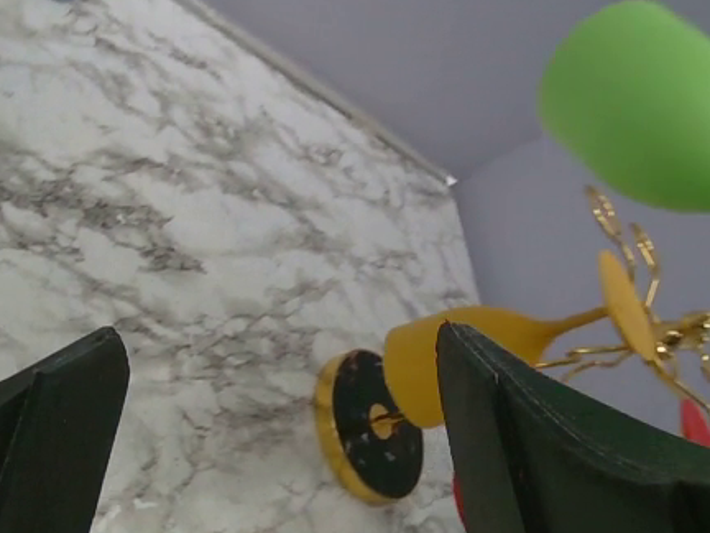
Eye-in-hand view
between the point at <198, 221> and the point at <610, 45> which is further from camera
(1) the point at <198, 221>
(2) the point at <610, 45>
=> (1)
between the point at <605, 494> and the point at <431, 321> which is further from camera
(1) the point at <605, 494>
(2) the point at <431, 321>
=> (2)
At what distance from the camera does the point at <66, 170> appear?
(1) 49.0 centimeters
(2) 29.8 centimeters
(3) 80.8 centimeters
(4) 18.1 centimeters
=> (1)
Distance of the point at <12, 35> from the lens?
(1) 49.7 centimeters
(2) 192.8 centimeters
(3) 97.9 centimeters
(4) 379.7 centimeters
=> (1)
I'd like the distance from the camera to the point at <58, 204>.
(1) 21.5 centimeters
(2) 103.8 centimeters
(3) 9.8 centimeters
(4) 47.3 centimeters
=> (4)
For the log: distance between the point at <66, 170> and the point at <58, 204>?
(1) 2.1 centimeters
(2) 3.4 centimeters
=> (2)
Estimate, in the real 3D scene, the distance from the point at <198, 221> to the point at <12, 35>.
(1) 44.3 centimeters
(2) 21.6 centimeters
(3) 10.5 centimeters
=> (2)
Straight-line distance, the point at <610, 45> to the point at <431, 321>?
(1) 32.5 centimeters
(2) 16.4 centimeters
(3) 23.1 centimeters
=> (3)
